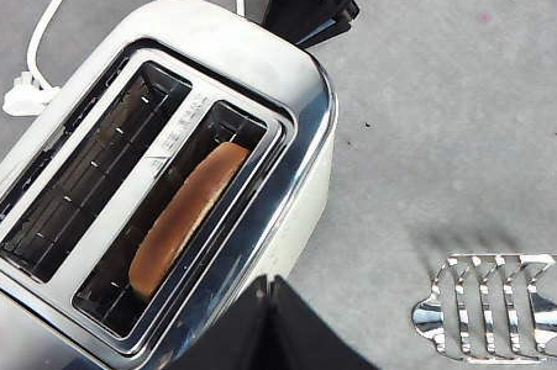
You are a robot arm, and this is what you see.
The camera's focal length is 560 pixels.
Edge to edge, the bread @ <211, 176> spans 1.9 centimeters.
